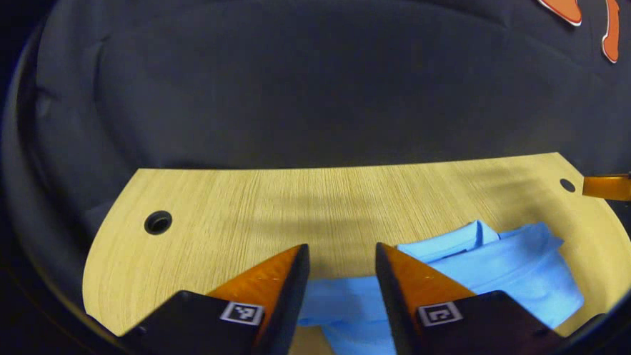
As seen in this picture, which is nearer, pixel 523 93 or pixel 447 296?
pixel 447 296

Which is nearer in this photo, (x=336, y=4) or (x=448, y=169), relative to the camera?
(x=336, y=4)

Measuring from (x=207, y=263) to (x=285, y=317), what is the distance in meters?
0.23

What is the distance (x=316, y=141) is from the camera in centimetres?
34.4

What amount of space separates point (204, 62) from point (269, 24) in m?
0.10

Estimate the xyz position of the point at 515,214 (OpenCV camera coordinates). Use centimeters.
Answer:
(34.4, 8.9, 28.3)

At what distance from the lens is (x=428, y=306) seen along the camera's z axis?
0.228ft

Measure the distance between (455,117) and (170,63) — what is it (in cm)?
42.7

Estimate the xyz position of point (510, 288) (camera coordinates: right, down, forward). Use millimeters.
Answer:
(245, 182, 183)

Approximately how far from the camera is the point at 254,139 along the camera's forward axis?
340mm

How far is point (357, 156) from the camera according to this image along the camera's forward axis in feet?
1.21

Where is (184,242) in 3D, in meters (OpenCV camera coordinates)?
(-0.195, 0.113, 0.285)

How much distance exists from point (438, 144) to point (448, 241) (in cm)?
18.8

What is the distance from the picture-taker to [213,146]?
0.35 metres

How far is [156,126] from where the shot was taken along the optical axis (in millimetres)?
309

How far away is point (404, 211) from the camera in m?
0.33

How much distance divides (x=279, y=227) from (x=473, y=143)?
0.37 meters

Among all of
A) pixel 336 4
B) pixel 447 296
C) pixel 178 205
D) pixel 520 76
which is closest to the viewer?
pixel 447 296

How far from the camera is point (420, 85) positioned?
25.2cm

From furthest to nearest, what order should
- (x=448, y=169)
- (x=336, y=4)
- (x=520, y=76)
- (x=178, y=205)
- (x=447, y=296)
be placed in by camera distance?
(x=448, y=169), (x=178, y=205), (x=520, y=76), (x=336, y=4), (x=447, y=296)

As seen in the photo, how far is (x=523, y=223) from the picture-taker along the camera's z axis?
26.3cm

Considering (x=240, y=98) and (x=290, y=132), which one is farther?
(x=290, y=132)

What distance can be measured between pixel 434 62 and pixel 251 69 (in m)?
0.23
